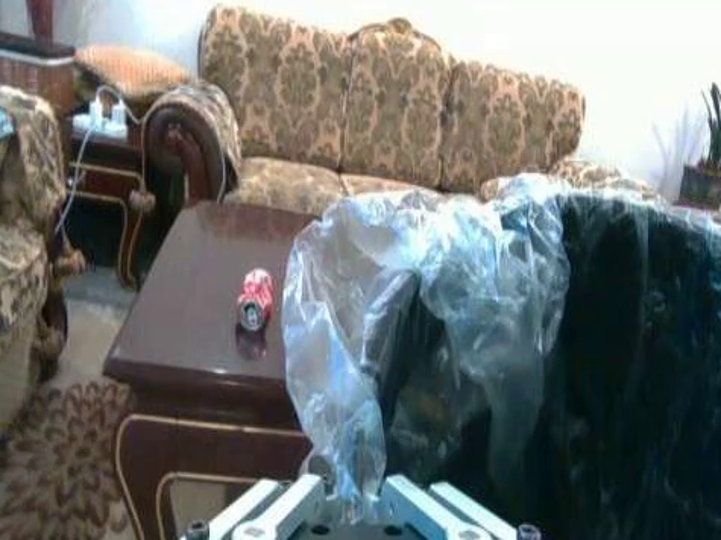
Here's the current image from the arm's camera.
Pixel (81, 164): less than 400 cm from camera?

Yep.

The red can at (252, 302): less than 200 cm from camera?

Yep.

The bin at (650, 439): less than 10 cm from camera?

Nope.

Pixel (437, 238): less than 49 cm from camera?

Yep.

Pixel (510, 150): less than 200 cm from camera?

Nope.

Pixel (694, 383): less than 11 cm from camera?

Nope.

